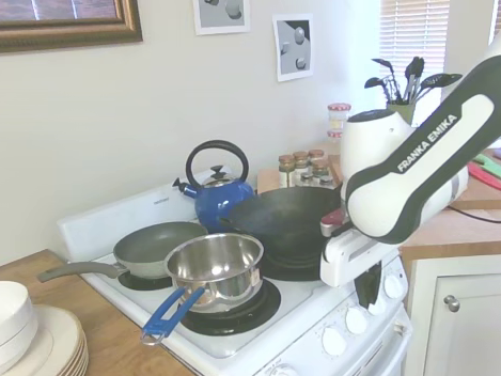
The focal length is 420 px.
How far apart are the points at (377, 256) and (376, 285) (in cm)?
7.0
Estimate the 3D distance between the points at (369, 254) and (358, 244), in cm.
4.2
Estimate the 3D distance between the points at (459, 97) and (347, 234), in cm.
29.2
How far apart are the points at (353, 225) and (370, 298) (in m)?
0.17
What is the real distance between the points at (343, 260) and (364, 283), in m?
0.11
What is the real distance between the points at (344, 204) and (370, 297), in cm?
19.2
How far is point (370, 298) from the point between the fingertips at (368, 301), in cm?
2.3
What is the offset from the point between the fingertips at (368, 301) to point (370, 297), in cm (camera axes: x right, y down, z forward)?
-0.2, -1.3, -2.2
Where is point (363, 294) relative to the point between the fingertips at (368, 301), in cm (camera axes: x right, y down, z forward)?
-1.2, -1.7, -1.8
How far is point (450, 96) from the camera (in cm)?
40.7
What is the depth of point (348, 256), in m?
0.64
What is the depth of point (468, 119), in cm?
39.8
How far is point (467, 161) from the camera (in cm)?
41.6
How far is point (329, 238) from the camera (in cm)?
62.2
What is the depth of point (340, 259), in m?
0.63
